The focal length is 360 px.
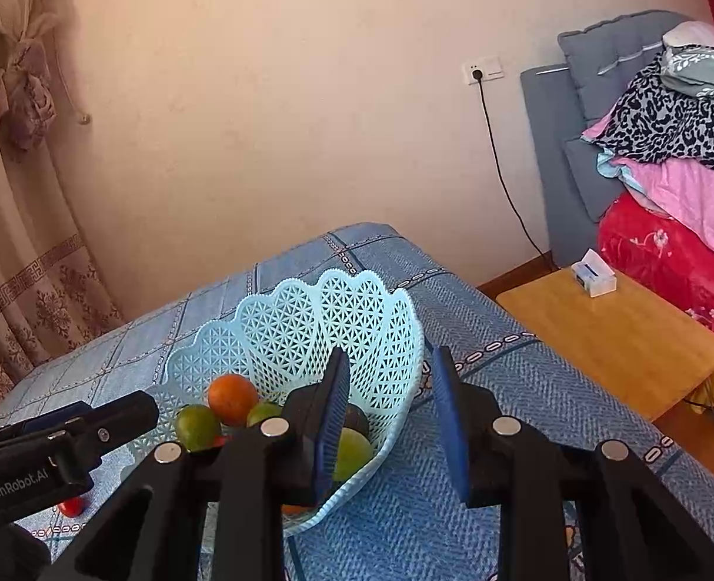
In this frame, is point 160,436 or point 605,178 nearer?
point 160,436

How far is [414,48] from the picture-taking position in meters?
1.045

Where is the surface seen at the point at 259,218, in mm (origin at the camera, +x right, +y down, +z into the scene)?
(-330, -237, 1163)

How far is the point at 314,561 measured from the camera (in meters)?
0.147

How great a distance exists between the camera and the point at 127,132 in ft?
3.067

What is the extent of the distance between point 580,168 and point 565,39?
19.95 inches

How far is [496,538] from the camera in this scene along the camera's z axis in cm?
12.9

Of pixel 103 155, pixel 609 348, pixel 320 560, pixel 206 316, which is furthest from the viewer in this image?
pixel 103 155

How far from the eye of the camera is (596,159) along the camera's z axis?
1034 millimetres

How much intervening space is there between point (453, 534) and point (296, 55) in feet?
4.047

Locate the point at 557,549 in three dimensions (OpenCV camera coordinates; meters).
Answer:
(0.032, 0.045, 0.043)

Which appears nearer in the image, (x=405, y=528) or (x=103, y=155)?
(x=405, y=528)

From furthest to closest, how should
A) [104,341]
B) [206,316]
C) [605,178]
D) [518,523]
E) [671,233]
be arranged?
[605,178]
[671,233]
[104,341]
[206,316]
[518,523]

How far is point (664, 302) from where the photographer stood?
71.7 cm

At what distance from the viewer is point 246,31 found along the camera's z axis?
2.973 feet

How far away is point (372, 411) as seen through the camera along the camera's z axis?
0.215m

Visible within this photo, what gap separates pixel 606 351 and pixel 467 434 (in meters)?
0.842

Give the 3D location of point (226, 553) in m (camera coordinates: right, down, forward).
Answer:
(-0.023, 0.045, 0.047)

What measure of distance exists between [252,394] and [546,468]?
0.226m

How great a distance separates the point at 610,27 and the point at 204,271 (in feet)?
6.075

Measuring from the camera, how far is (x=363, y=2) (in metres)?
0.942

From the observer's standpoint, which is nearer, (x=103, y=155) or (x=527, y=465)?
(x=527, y=465)

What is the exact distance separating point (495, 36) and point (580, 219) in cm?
80.9
